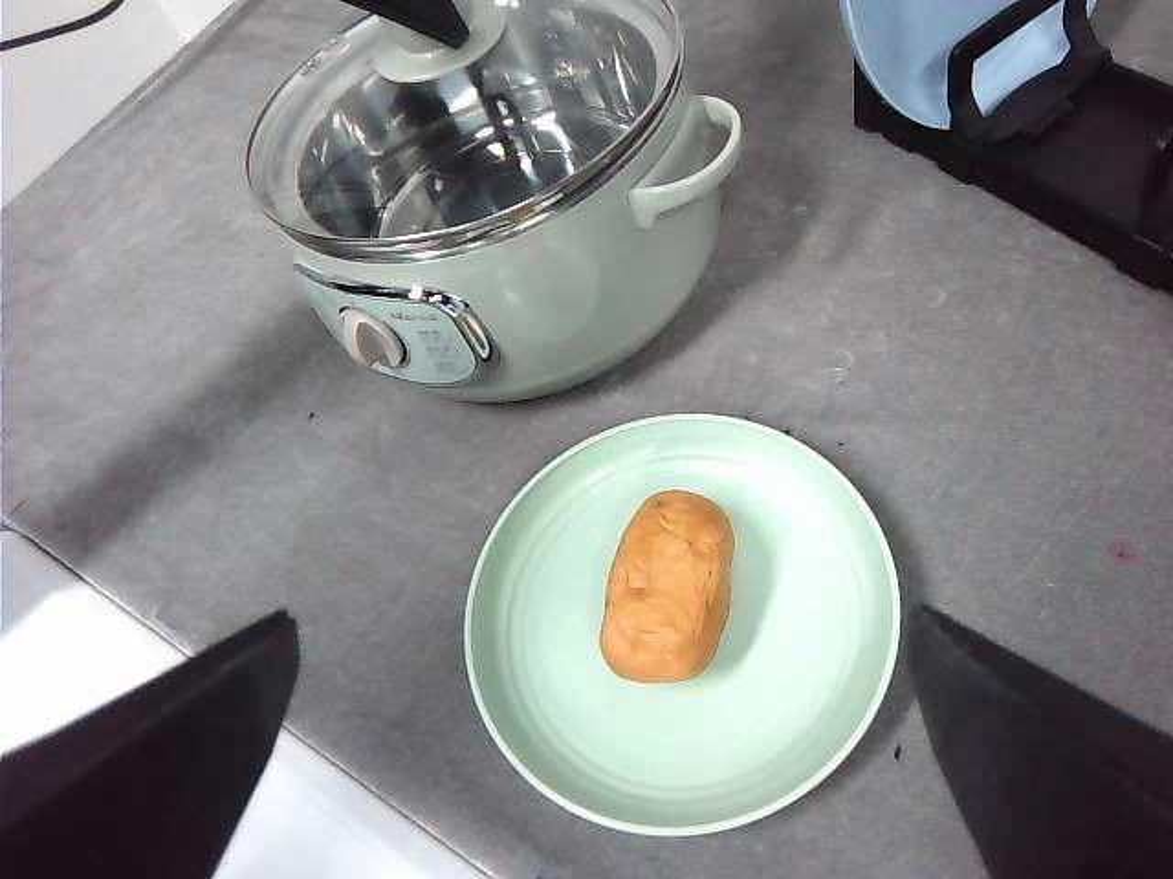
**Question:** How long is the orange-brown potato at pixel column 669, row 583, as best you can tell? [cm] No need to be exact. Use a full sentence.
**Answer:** A ruler laid along the orange-brown potato at pixel column 669, row 583 would read about 9 cm.

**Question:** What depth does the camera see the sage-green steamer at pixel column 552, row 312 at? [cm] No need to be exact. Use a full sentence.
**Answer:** From the lens, the sage-green steamer at pixel column 552, row 312 is about 41 cm away.

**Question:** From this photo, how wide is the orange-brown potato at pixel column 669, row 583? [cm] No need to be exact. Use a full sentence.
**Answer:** The real width of the orange-brown potato at pixel column 669, row 583 is roughly 5 cm.

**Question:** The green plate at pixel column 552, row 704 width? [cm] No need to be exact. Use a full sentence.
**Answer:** The real-world width of the green plate at pixel column 552, row 704 is close to 20 cm.

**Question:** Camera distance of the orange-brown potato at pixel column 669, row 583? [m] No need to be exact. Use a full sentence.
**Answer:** The z-distance from the camera to the orange-brown potato at pixel column 669, row 583 is 0.35 m.

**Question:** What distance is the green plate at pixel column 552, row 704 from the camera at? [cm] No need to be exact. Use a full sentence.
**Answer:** The distance from the camera to the green plate at pixel column 552, row 704 is 38 cm.

